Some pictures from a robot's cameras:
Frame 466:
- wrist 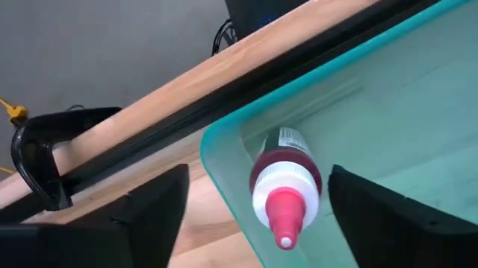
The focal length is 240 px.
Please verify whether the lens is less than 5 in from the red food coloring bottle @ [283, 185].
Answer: yes
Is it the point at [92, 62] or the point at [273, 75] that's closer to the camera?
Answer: That would be the point at [273, 75].
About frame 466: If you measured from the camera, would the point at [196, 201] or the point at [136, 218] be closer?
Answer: The point at [136, 218] is closer to the camera.
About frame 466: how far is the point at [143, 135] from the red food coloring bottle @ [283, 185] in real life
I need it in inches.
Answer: 5.5 in
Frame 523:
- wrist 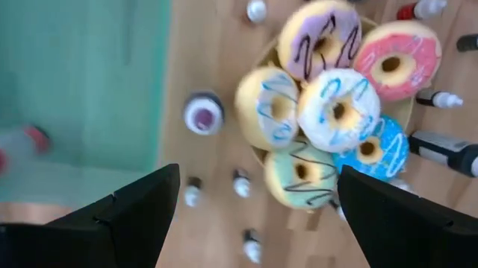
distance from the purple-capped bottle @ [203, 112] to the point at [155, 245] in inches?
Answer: Looks like 4.4 in.
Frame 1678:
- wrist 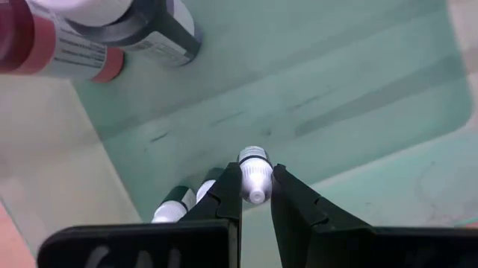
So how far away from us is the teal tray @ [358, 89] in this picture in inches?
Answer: 6.0 in or so.
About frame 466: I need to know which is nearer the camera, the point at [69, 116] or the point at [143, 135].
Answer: The closer one is the point at [143, 135].
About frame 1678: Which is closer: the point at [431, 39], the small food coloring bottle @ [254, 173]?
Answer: Going with the small food coloring bottle @ [254, 173].
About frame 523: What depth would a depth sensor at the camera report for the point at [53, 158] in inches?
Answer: About 10.6 in.
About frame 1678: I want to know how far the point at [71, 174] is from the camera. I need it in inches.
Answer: About 6.6 in.
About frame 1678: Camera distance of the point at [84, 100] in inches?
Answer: Roughly 6.2 in from the viewpoint.
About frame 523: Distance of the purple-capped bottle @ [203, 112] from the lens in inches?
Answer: Roughly 7.1 in from the viewpoint.
